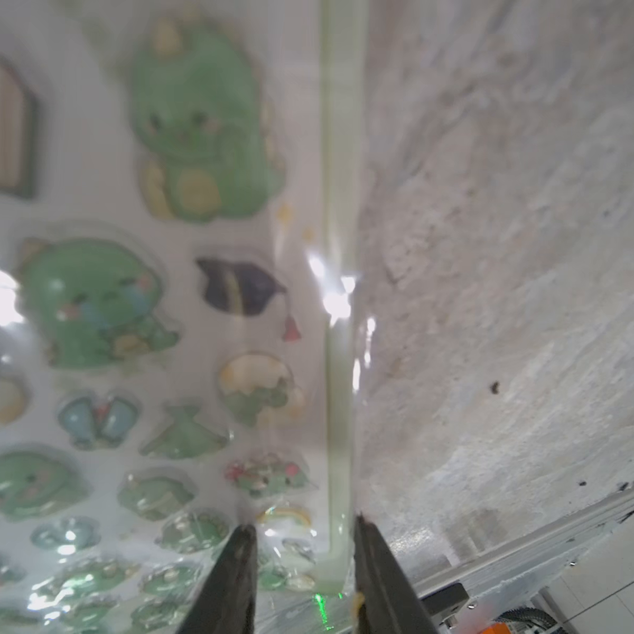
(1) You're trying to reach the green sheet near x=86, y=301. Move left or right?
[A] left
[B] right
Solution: [A] left
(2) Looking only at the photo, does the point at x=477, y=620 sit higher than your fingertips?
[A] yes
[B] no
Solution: [B] no
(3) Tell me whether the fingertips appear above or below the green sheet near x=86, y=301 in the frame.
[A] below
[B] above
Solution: [A] below
